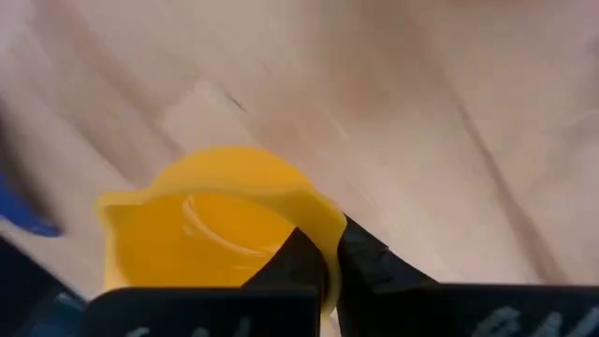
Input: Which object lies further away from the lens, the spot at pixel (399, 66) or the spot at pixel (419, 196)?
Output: The spot at pixel (419, 196).
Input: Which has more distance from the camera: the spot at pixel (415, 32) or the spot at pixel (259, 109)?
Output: The spot at pixel (259, 109).
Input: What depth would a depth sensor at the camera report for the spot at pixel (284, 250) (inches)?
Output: 3 inches.
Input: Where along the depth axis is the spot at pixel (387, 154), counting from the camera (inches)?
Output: 6 inches.
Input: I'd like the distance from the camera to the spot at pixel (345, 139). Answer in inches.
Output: 6 inches.
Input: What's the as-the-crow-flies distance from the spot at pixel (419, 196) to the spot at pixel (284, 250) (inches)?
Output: 4 inches.
